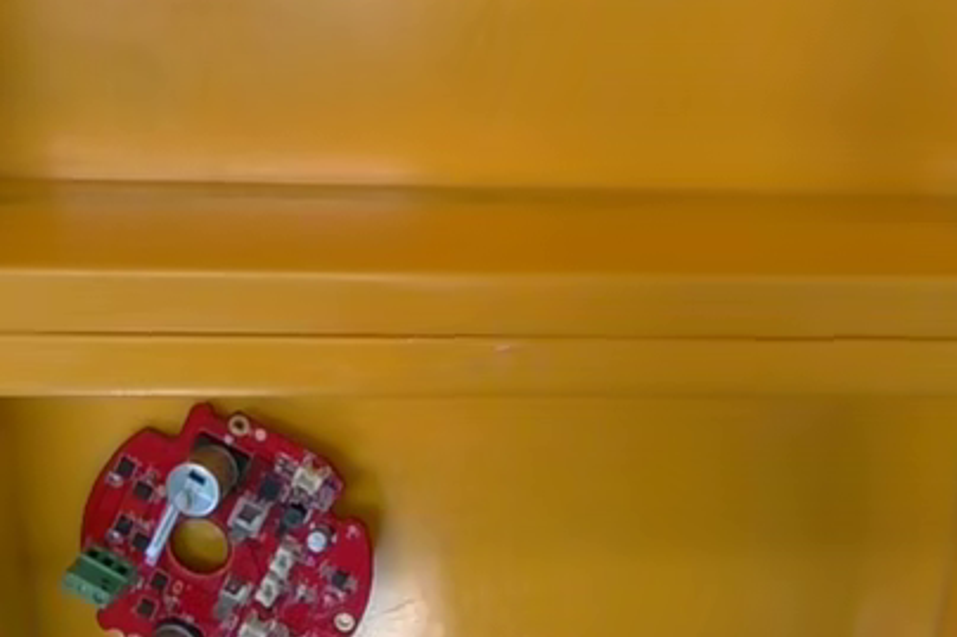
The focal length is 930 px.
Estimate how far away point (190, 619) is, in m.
0.29
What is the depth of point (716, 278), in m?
0.21
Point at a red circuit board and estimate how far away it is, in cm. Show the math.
Position in the image: (285, 578)
Endpoints: (103, 474), (351, 631)
Span in the image = √((351 - 103)² + (631 - 474)²) = 294 px
Physical span ≈ 8.9 cm
Depth = focal length · physical span / span in the image = 930 · 8.9 / 294 = 28.2 cm
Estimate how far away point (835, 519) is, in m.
0.30
